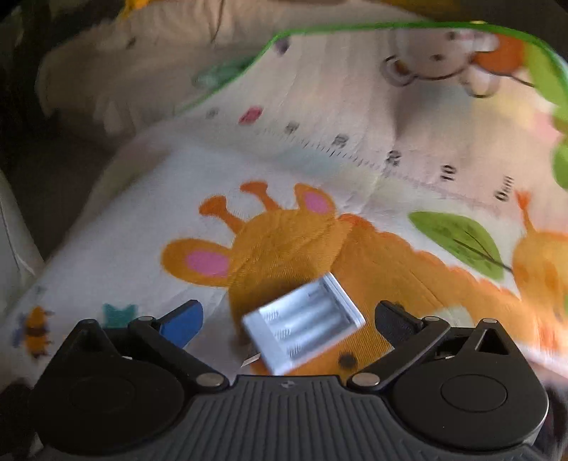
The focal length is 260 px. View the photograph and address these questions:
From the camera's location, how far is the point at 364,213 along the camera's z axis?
0.286 meters

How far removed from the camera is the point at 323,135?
474 millimetres

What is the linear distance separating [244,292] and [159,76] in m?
0.885

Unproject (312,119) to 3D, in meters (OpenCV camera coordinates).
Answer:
(0.050, -0.242, 0.496)

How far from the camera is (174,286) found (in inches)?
7.91

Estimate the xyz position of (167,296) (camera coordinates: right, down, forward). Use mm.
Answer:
(-97, 46, 195)

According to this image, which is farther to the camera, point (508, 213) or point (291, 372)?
point (508, 213)

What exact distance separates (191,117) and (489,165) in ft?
1.987

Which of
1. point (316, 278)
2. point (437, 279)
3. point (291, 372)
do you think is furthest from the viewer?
point (437, 279)

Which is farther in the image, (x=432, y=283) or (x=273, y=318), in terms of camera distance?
(x=432, y=283)

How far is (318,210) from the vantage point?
0.859 ft

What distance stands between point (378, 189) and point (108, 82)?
108.7 cm

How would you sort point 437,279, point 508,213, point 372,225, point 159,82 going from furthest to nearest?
1. point 159,82
2. point 508,213
3. point 372,225
4. point 437,279

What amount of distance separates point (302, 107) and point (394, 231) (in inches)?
14.58

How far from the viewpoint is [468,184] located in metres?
0.354

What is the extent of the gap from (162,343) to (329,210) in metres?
0.218

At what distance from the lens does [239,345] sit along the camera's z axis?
0.181 metres

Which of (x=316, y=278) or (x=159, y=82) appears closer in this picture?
(x=316, y=278)

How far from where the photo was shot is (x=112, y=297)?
186 millimetres

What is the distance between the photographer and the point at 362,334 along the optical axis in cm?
19.2

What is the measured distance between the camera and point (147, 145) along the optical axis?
438 mm

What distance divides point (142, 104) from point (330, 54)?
0.581m

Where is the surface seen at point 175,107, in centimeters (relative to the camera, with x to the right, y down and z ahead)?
(-29.2, -34.2, 58.5)
